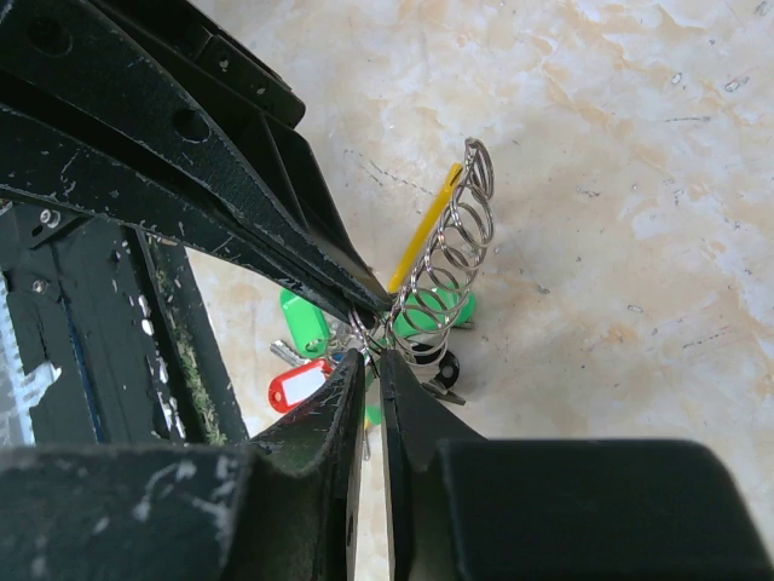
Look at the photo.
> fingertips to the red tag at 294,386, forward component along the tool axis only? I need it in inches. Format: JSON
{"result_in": 2}
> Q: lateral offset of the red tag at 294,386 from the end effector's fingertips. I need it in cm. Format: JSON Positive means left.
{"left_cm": 5}
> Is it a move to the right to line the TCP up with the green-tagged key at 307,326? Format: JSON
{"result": false}
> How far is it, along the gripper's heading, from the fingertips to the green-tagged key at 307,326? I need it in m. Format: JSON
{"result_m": 0.08}
